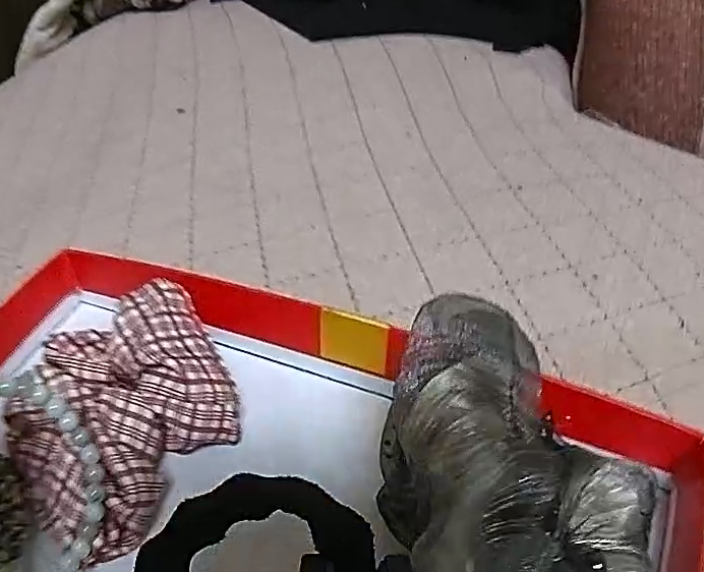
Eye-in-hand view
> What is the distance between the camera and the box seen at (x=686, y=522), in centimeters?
15.6cm from the camera.
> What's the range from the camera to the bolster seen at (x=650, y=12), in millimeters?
About 381mm.
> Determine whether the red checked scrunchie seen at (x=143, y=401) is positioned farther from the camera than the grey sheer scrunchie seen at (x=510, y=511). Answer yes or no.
Yes.
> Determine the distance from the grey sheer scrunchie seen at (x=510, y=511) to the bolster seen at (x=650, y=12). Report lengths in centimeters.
About 40.8cm, straight-line.
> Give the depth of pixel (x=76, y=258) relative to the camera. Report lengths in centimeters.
The depth is 25.5cm.
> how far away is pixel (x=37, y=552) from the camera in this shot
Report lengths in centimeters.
About 16.8cm.
